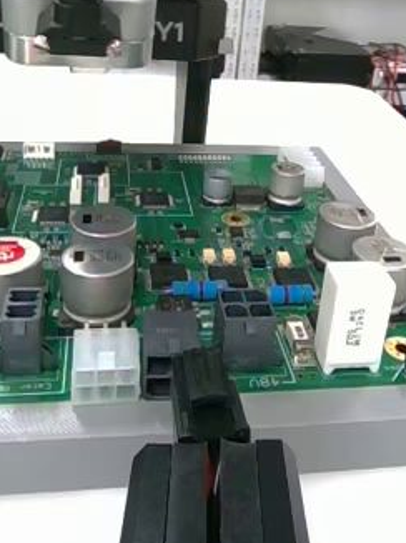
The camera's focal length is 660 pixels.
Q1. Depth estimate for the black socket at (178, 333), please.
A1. ~15.5 cm.

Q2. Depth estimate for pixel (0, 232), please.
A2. ~21.1 cm.

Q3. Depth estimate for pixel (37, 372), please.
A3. ~15.4 cm.

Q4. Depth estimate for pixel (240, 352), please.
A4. ~15.7 cm.

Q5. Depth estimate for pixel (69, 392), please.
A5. ~15.1 cm.

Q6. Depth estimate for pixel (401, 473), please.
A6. ~16.0 cm.

